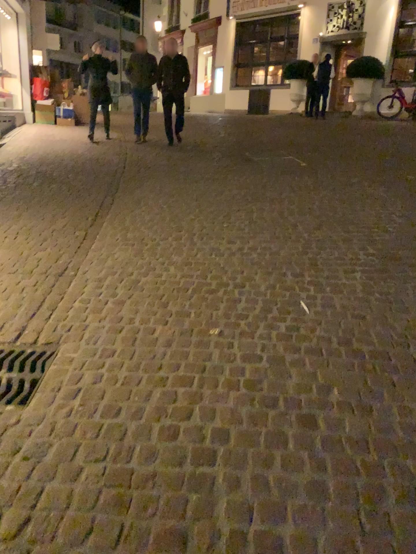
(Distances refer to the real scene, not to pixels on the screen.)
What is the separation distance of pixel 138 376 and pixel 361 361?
1105 mm

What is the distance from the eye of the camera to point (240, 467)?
5.54 feet

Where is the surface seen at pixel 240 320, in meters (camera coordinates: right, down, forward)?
(0.19, 0.29, 2.68)

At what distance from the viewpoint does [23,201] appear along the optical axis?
15.5 ft

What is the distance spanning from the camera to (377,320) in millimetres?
2674

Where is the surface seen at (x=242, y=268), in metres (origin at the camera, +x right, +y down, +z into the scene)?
(0.26, -0.02, 3.37)

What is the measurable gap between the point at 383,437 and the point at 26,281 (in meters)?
2.41

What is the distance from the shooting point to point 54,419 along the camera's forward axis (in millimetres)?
1941

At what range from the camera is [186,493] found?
1580 mm

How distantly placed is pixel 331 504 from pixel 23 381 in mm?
1495

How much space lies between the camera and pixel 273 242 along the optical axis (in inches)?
152

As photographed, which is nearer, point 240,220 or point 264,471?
point 264,471

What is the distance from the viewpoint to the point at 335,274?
129 inches

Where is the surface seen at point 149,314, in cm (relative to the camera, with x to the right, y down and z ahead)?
(-35, 26, 276)

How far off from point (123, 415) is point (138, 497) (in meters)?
0.44

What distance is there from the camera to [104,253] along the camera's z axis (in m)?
3.64

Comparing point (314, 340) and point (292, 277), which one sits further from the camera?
point (292, 277)

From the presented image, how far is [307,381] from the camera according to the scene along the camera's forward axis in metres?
2.16

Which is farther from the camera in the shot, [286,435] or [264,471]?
[286,435]

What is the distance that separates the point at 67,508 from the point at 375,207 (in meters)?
4.12

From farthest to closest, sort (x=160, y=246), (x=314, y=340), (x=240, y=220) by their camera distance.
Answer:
1. (x=240, y=220)
2. (x=160, y=246)
3. (x=314, y=340)

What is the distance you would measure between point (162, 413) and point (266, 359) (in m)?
0.63

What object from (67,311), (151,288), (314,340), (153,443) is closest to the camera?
(153,443)
